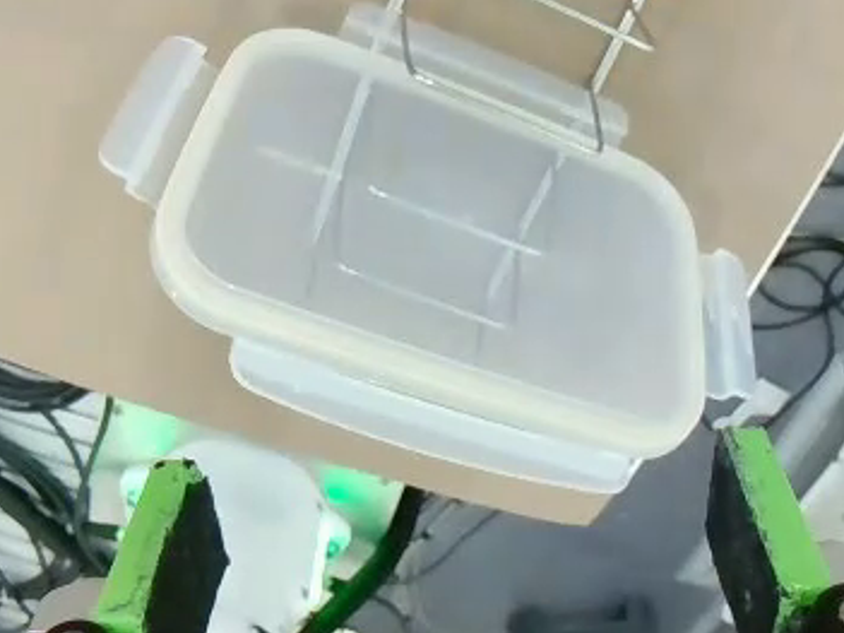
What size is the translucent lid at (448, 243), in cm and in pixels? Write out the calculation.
Real size ≈ 18.2 cm
Edges: (182, 152), (700, 331)
Size in the image = √((700 - 182)² + (331 - 152)²) = 548 px
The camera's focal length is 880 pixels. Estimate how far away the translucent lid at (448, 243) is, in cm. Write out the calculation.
Distance from the camera = focal length · real size / size in the image = 880 · 18.2 / 548 = 29.2 cm
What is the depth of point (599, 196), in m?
0.322
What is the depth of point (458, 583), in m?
1.839
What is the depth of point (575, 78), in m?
0.363
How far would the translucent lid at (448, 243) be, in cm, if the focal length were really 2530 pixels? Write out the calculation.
Distance from the camera = focal length · real size / size in the image = 2530 · 18.2 / 548 = 84.0 cm
